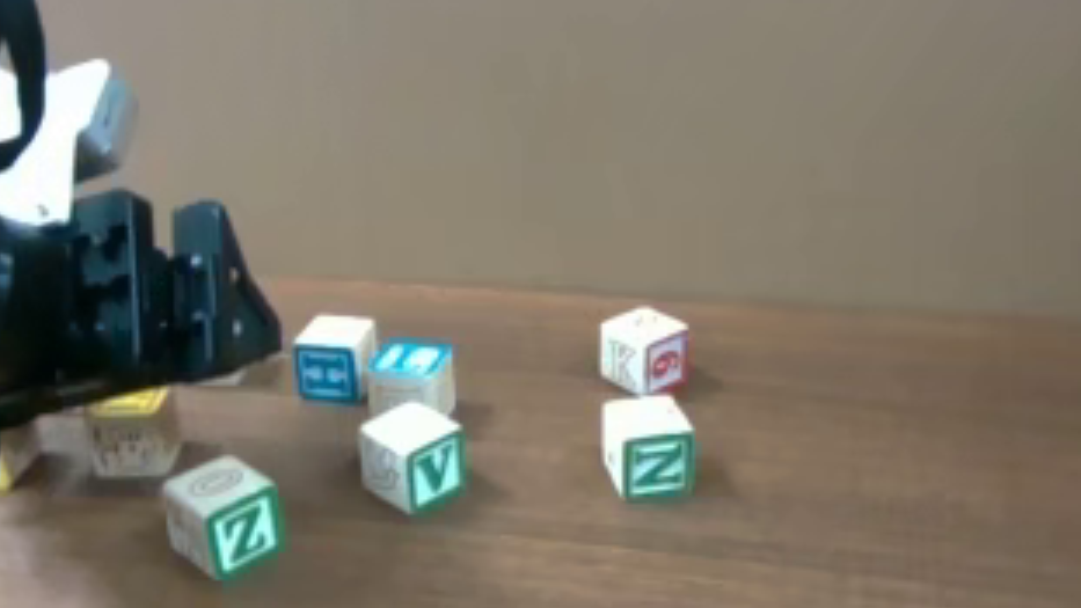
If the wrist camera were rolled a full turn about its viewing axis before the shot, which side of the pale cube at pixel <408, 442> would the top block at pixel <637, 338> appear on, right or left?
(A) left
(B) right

(B)

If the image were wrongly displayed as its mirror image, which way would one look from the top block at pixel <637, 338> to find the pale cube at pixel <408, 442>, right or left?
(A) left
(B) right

(B)

